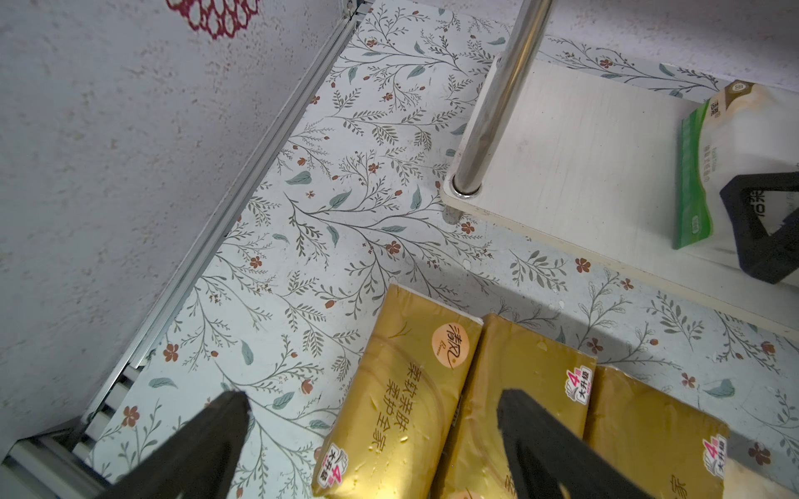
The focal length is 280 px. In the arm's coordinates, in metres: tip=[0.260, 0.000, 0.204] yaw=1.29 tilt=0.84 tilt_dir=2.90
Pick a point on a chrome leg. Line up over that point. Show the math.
Chrome leg: pixel (497, 100)
Spot straight below the gripper: (387, 381)
Error right in the image ≈ 0.075 m
Error up in the image ≈ 0.159 m
Image right, in the arm's axes = (cos(yaw), sin(yaw)) = (cos(1.29), sin(1.29)) = (0.277, 0.961)
Image up, in the arm's axes = (-sin(yaw), cos(yaw)) = (-0.961, 0.277)
Move = error right × image right + error up × image up = 0.075 × (0.277, 0.961) + 0.159 × (-0.961, 0.277) = (-0.132, 0.116) m
Goal = tip + move = (0.260, 0.000) + (-0.132, 0.116) = (0.128, 0.116) m
Distance to move = √((-0.132)² + 0.116²) = 0.176 m
Lined up to begin with (within 0.02 m)? 0.176 ≥ 0.02, so no
